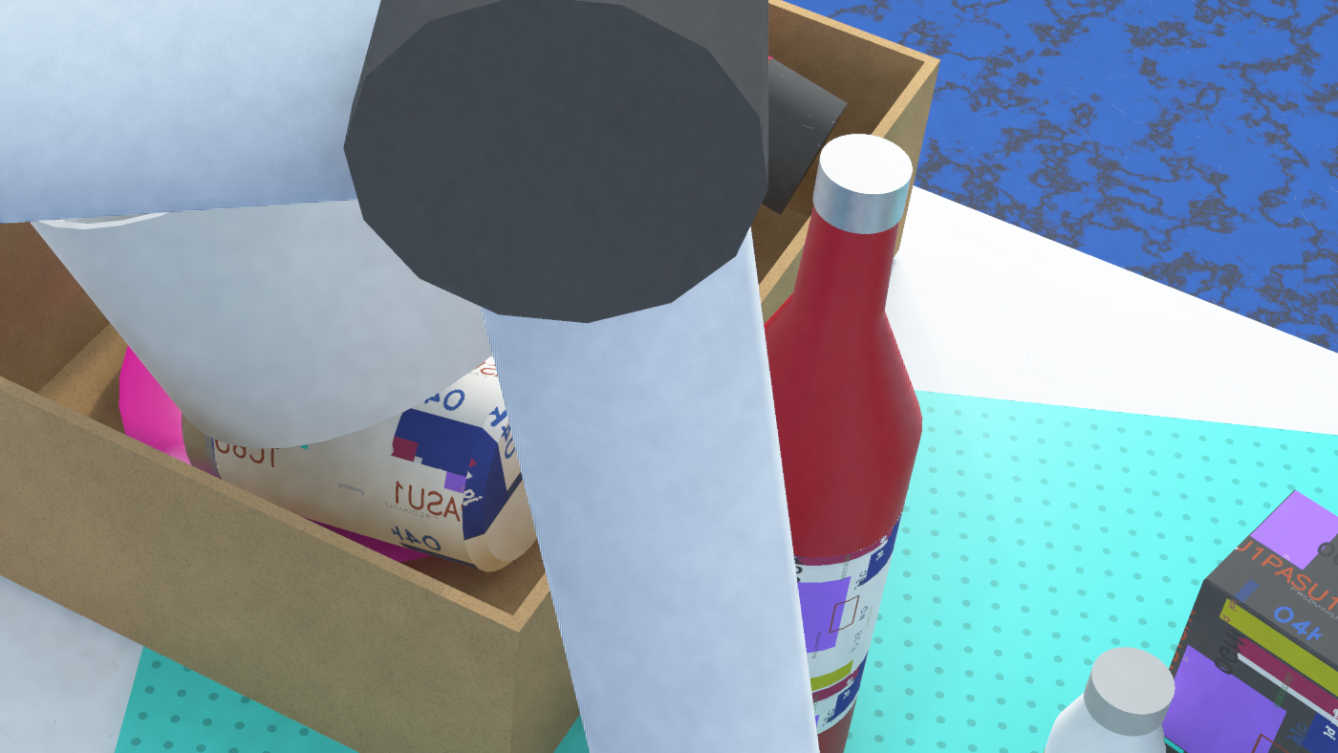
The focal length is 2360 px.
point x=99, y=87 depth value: 0.456 m
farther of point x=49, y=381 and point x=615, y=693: Point x=49, y=381
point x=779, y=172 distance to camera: 1.067 m
